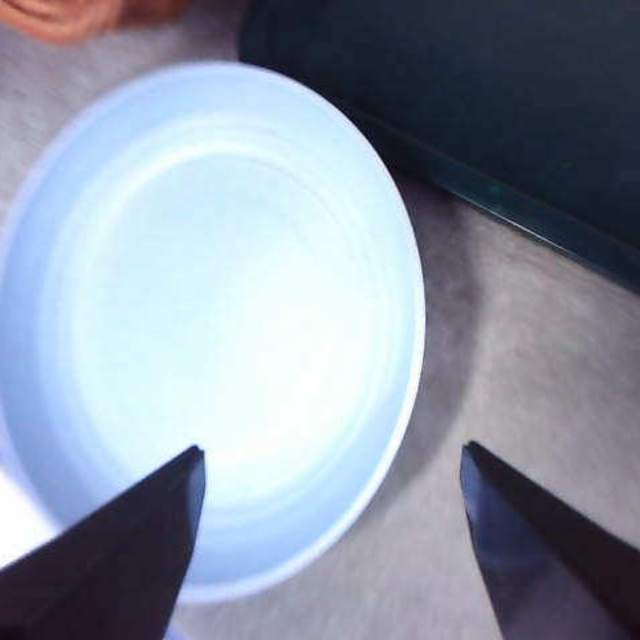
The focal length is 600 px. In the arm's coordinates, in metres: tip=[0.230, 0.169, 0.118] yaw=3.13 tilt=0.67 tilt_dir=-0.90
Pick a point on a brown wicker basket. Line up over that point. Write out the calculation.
Brown wicker basket: at (50, 20)
Spot straight below the gripper: (455, 436)
Offset right in the image ≈ -0.132 m
Offset up in the image ≈ 0.149 m
Image right, in the arm's axes = (cos(yaw), sin(yaw)) = (cos(3.13), sin(3.13)) = (-1.000, 0.012)
Image up, in the arm's axes = (-sin(yaw), cos(yaw)) = (-0.012, -1.000)
Move = offset right * image right + offset up * image up = -0.132 * (-1.000, 0.012) + 0.149 * (-0.012, -1.000) = (0.130, -0.151) m
New position = tip + move = (0.230, 0.169) + (0.130, -0.151) = (0.360, 0.018) m
Length of the move = sqrt(0.130^2 + (-0.151)^2) = 0.199 m
Lined up before the move (within 0.02 m)? 0.199 >= 0.02, so no
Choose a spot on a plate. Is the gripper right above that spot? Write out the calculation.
Plate: at (207, 279)
Spot straight below the gripper: (455, 436)
Offset right in the image ≈ -0.103 m
Offset up in the image ≈ 0.062 m
Image right, in the arm's axes = (cos(yaw), sin(yaw)) = (cos(3.13), sin(3.13)) = (-1.000, 0.012)
Image up, in the arm's axes = (-sin(yaw), cos(yaw)) = (-0.012, -1.000)
Move = offset right * image right + offset up * image up = -0.103 * (-1.000, 0.012) + 0.062 * (-0.012, -1.000) = (0.102, -0.063) m
New position = tip + move = (0.230, 0.169) + (0.102, -0.063) = (0.332, 0.106) m
Length of the move = sqrt(0.102^2 + (-0.063)^2) = 0.120 m
Lined up (within 0.02 m)? 0.120 >= 0.02, so no
